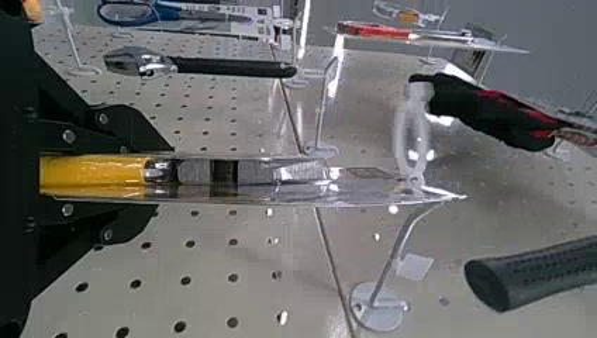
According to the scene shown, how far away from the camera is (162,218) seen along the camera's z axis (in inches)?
8.90

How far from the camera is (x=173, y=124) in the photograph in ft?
1.07

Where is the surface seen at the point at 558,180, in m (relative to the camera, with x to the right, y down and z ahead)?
(0.294, 0.011, 0.343)

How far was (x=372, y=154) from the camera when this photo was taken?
335 mm

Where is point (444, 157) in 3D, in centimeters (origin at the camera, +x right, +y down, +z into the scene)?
(16.7, -1.6, 35.2)

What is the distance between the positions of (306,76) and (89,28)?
0.40 m

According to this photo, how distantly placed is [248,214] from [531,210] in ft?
0.89

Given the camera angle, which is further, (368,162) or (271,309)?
(368,162)

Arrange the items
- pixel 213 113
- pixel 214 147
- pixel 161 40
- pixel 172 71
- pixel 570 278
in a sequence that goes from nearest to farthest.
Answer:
pixel 570 278 → pixel 172 71 → pixel 214 147 → pixel 213 113 → pixel 161 40

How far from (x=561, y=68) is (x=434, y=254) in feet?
5.15

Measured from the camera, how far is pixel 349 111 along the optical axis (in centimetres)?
41.0

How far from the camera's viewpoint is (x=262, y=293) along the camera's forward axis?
7.53 inches

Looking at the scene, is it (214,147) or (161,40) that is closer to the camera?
(214,147)

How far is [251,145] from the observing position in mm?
316

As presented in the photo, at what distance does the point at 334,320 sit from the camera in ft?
0.60

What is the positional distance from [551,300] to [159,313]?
0.26 metres

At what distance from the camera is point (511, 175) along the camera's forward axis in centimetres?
33.9

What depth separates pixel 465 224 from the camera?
0.27 meters

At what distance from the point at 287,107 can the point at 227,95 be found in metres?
0.08

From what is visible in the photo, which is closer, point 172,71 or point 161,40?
point 172,71

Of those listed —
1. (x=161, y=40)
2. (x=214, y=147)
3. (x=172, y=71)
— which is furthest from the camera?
(x=161, y=40)

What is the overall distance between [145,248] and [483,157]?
0.37 metres

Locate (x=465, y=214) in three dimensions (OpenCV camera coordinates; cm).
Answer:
(15.1, 4.0, 27.6)
